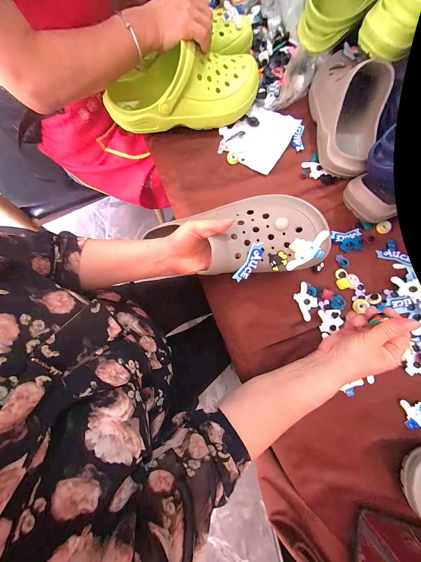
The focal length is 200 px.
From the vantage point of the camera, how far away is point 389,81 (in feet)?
1.097

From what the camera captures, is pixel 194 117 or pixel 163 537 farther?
pixel 194 117

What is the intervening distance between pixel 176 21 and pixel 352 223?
16.86 inches

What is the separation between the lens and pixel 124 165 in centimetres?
47.2

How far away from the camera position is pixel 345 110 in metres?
0.376

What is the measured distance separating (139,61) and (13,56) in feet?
0.580

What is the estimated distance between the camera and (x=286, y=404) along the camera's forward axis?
10.31 inches

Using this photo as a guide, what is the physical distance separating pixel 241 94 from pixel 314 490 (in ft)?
2.204

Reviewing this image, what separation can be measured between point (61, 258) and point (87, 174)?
31.7cm

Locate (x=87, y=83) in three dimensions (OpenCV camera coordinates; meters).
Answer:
(-0.183, -0.295, 0.296)

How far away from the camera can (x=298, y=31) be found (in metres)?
0.404

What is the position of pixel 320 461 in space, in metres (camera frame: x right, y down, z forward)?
(0.171, 0.280, 0.307)

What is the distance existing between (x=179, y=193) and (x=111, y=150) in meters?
0.217

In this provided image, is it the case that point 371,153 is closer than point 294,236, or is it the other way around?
point 294,236

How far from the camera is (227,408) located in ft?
0.942

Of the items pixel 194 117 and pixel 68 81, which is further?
pixel 194 117

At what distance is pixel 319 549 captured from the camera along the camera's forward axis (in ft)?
0.903

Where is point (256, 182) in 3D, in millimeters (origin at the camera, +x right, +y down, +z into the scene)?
(90, -195, 392)

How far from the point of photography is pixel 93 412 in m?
0.188

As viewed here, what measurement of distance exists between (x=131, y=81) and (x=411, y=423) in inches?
29.86

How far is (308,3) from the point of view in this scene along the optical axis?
1.273ft

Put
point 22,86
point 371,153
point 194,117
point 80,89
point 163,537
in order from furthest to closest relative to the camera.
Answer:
1. point 194,117
2. point 371,153
3. point 80,89
4. point 22,86
5. point 163,537

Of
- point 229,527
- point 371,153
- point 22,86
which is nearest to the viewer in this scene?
point 22,86
